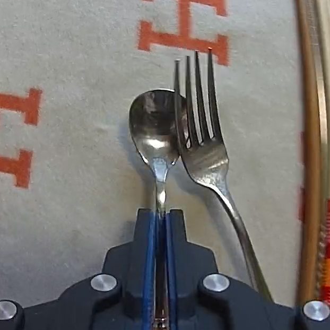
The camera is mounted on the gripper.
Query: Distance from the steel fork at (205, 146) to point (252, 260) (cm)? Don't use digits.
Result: Six centimetres
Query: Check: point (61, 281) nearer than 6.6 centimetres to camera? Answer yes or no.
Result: No
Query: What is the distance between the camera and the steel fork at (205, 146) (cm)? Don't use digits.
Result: Fourteen centimetres
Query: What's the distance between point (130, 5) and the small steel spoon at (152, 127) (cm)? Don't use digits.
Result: Seven centimetres
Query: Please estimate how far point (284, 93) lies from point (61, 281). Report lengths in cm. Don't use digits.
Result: Fourteen centimetres
